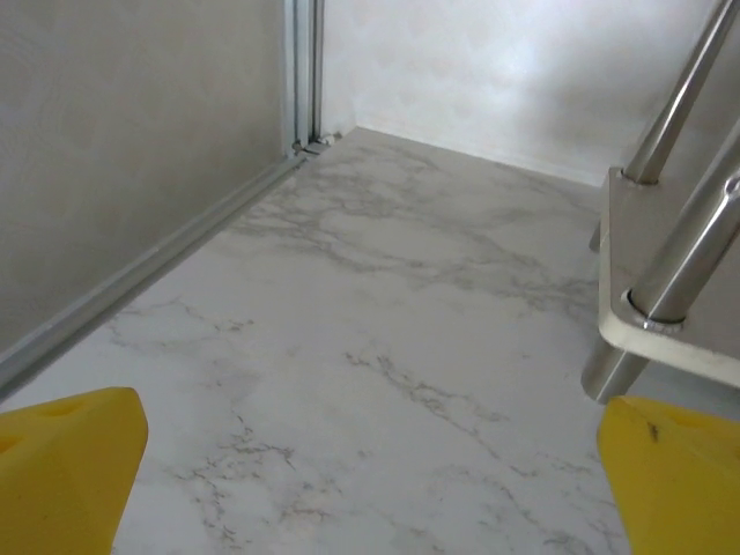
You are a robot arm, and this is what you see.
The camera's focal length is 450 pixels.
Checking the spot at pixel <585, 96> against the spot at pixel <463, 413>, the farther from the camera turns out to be the spot at pixel <585, 96>.
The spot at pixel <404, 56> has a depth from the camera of 0.479 meters.
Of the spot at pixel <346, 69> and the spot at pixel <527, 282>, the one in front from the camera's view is the spot at pixel <527, 282>.
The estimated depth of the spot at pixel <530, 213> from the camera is 0.419 meters.
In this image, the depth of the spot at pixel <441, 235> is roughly 0.377 meters.
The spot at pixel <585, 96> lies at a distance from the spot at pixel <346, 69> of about 0.255 meters.
